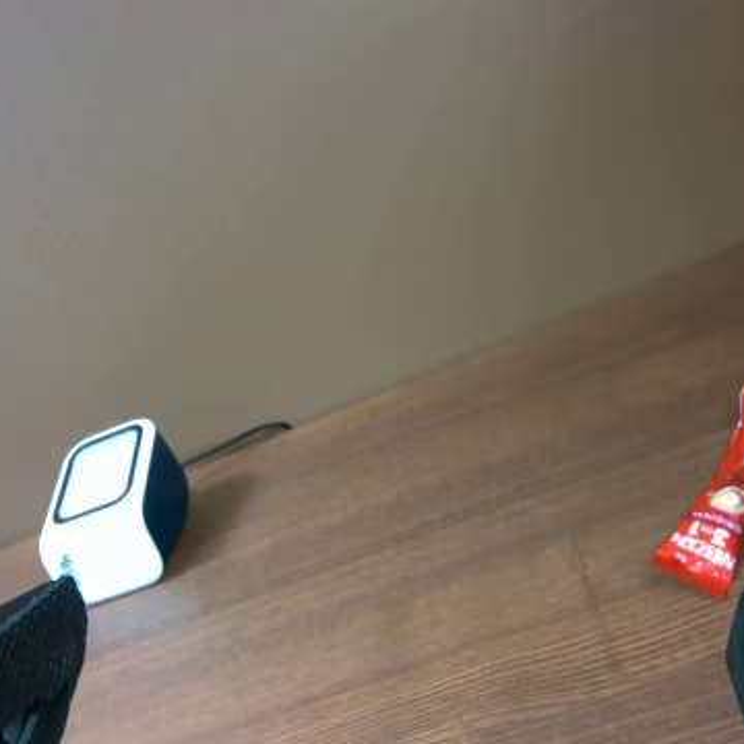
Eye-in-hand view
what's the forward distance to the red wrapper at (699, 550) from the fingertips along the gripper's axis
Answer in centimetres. 18 centimetres.
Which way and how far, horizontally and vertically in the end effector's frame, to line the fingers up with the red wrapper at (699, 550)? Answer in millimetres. Right: 138 millimetres; down: 139 millimetres.
